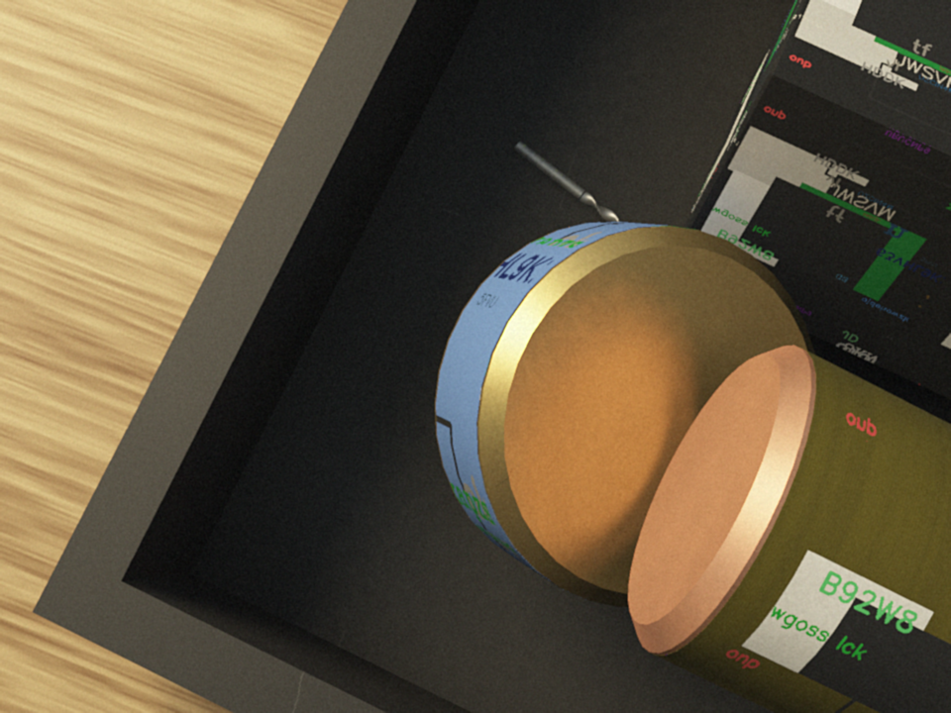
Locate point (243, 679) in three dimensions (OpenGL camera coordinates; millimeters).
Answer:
(-49, -68, -289)

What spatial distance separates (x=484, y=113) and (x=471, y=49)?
0.019 meters

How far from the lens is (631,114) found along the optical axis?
0.380 meters

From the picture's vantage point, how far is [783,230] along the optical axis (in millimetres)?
316

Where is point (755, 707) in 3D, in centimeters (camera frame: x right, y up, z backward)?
(7.3, -9.1, -35.8)

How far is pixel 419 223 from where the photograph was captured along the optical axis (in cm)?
37.6

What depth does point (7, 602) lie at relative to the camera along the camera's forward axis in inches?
14.38

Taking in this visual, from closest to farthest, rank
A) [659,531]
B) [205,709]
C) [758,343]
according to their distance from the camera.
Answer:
1. [659,531]
2. [758,343]
3. [205,709]

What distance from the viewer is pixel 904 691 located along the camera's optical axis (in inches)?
9.65

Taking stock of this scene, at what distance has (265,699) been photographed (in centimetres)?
28.8

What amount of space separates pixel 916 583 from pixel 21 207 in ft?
0.847

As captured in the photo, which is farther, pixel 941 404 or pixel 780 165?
pixel 941 404

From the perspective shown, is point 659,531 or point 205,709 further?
point 205,709

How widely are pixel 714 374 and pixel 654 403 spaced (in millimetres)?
16

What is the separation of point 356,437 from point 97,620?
9.7cm

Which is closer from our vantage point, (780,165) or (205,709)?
(780,165)

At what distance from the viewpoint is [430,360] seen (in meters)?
0.371

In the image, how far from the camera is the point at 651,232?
29.6cm

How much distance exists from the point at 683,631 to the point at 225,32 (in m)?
0.224

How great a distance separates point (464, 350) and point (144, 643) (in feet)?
0.301

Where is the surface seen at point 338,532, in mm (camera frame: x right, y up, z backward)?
(-36, -46, -365)

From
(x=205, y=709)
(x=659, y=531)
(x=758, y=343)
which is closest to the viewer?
(x=659, y=531)

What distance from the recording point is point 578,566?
11.68 inches
